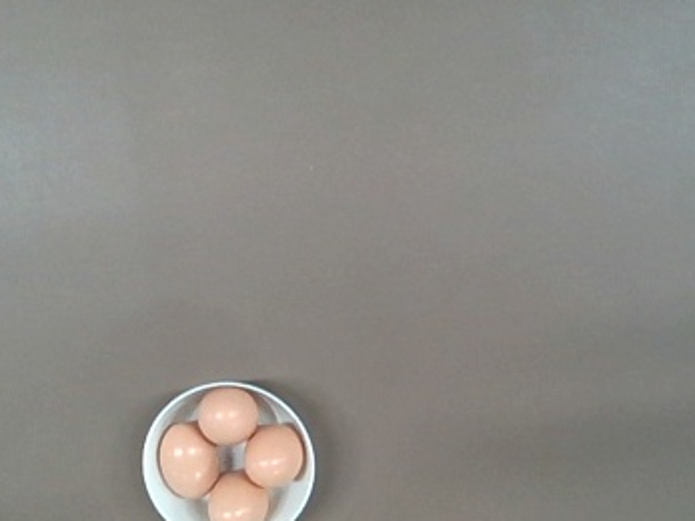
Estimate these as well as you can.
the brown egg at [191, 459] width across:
42 mm
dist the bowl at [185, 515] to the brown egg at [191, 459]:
45 mm
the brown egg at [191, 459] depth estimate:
532 mm
